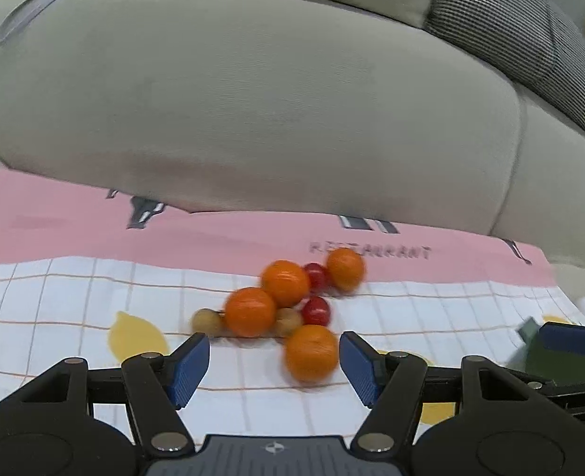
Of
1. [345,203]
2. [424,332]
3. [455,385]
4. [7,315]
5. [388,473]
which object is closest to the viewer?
[388,473]

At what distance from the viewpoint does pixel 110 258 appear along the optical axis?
299 millimetres

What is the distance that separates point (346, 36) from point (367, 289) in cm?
30.5

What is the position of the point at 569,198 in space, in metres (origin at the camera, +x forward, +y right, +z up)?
(0.552, 0.569, 0.089)

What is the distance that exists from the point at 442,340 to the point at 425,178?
0.233 metres

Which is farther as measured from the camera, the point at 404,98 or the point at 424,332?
the point at 404,98

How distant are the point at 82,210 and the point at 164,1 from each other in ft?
0.860

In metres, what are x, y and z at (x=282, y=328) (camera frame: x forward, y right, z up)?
(0.287, -0.008, -0.075)

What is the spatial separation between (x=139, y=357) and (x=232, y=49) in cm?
36.5

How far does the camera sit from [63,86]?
0.323 metres

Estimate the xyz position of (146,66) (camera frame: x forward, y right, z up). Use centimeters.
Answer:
(34.0, -16.3, 19.7)

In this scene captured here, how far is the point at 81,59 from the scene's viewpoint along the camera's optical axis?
317 millimetres

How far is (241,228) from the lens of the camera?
1.249ft

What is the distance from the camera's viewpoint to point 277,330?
28.8 centimetres

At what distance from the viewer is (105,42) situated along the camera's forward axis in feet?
1.043

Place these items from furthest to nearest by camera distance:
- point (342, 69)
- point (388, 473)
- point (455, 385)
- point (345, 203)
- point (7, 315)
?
point (345, 203) → point (342, 69) → point (7, 315) → point (455, 385) → point (388, 473)

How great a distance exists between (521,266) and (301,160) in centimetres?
38.8

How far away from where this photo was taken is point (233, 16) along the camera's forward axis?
1.139 ft

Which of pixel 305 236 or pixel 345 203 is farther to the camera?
pixel 345 203

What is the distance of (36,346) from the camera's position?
0.732ft

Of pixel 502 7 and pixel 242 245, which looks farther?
pixel 502 7

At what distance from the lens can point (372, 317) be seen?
0.340m

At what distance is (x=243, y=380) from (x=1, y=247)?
288 millimetres
